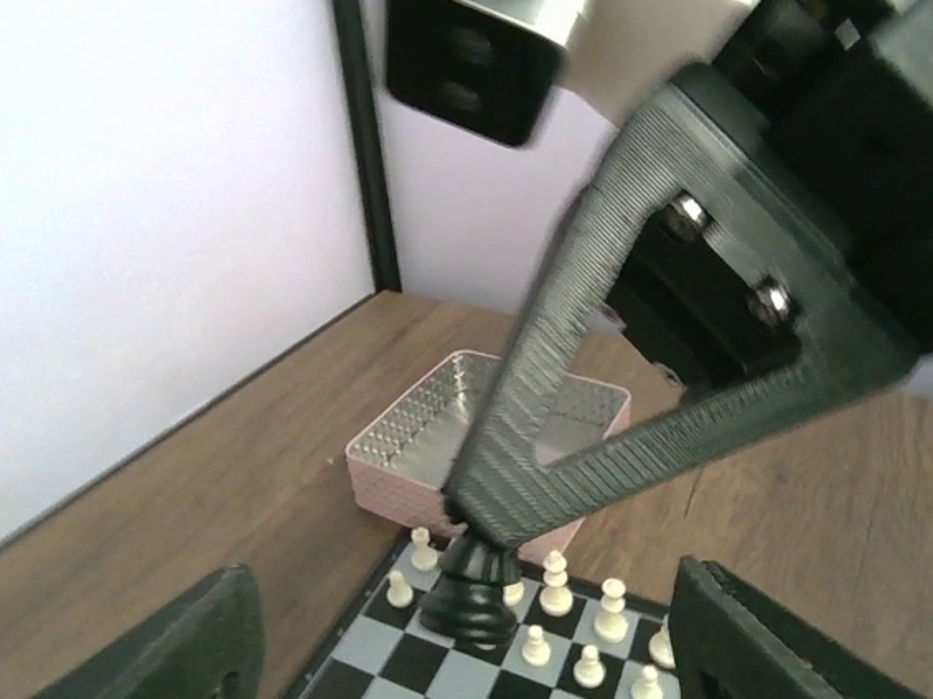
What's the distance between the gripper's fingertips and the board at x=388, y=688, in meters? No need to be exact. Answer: 0.30 m
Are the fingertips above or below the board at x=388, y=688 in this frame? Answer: above
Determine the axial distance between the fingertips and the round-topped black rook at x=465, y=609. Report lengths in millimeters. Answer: 12 mm
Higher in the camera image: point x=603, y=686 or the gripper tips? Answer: the gripper tips
